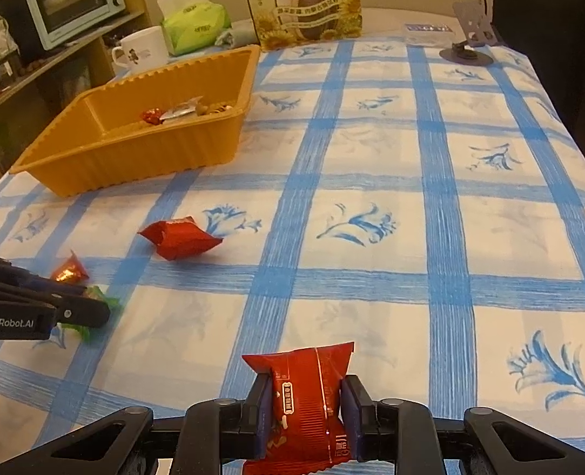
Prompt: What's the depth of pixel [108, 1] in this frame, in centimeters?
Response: 125.1cm

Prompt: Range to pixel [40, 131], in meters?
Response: 1.346m

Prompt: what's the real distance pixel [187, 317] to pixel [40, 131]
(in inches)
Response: 59.5in

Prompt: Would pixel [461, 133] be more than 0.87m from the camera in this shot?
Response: No

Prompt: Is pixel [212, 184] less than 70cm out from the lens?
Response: Yes

